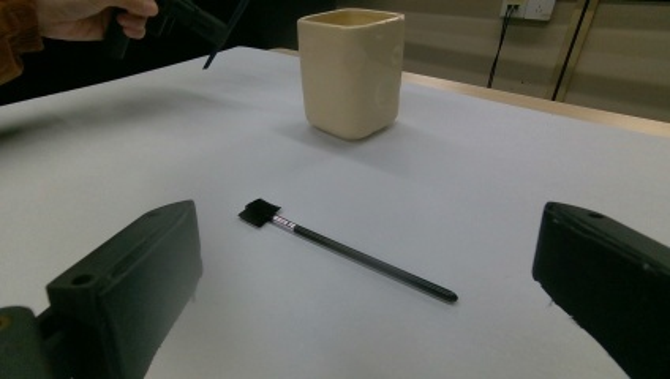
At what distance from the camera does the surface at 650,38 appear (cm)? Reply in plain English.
Its depth is about 111.1 centimeters.
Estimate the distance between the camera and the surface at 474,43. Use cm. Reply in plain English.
About 141.0 centimeters from the camera.
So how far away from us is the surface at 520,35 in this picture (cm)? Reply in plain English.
The depth is 130.2 centimeters.
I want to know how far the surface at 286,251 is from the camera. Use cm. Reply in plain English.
I'd say 23.2 centimeters.
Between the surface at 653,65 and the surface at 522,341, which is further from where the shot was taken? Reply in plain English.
the surface at 653,65
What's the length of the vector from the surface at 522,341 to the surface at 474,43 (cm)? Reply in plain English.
It's about 149.0 centimeters.
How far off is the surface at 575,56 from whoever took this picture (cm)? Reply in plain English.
It's about 124.4 centimeters away.
